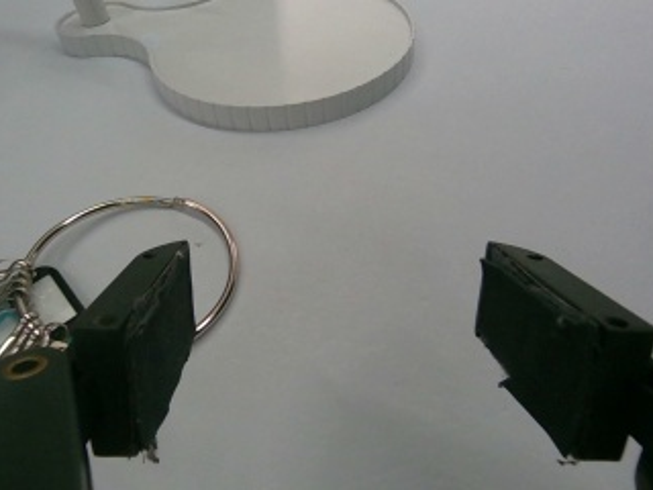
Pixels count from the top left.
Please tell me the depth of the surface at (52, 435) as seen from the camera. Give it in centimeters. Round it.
approximately 5 centimeters
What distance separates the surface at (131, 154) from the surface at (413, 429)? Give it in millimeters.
approximately 193 millimeters
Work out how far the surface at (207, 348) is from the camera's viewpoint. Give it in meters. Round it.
approximately 0.16 meters
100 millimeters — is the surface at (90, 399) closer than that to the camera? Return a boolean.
true
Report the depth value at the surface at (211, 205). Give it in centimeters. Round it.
approximately 21 centimeters
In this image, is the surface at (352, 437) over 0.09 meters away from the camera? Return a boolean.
true
